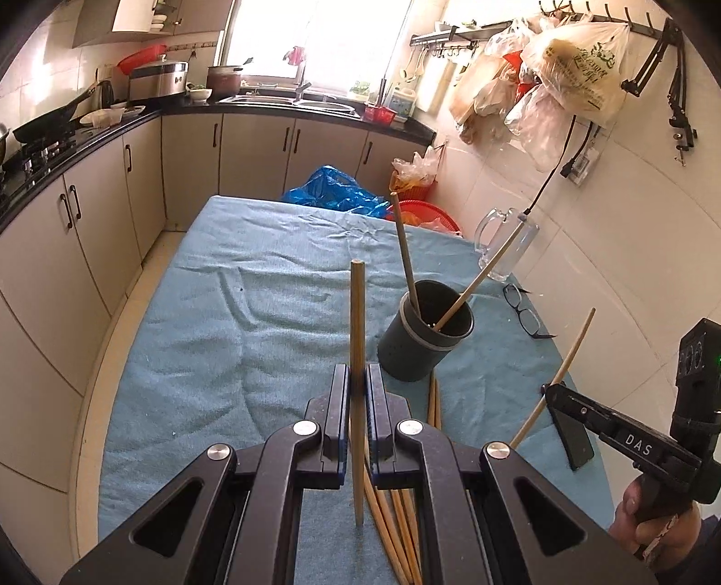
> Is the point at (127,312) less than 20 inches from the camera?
No.
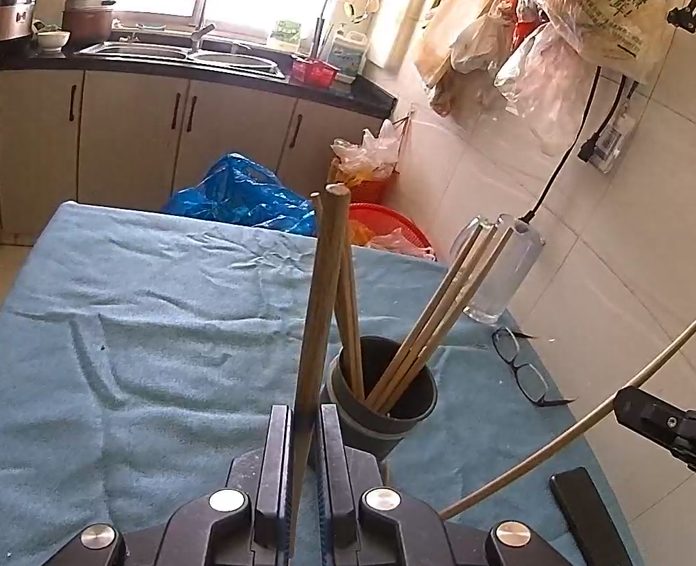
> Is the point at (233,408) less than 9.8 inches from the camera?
No.
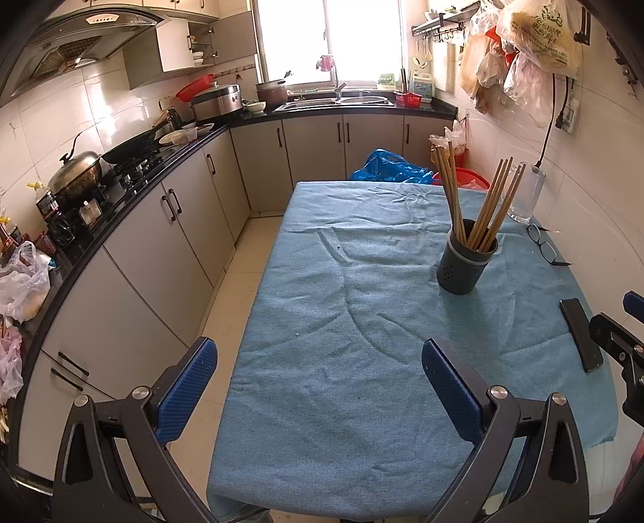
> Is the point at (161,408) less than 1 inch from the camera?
No.
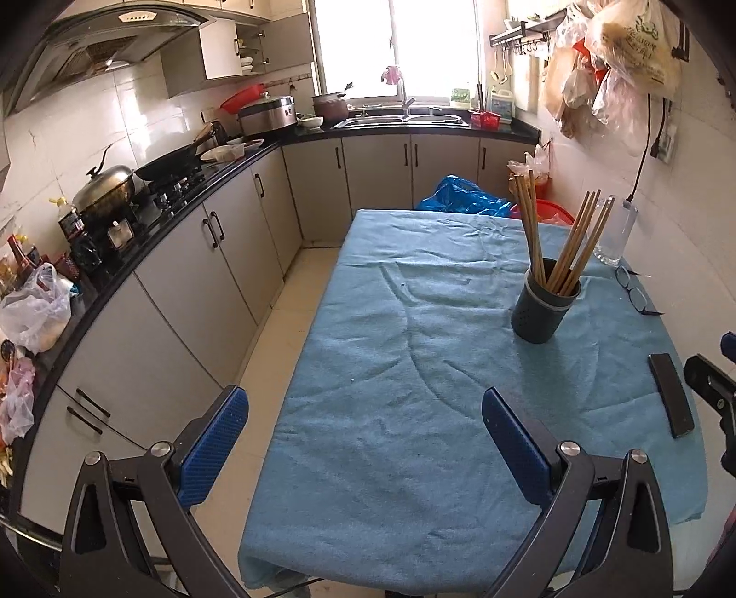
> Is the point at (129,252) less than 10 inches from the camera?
No.
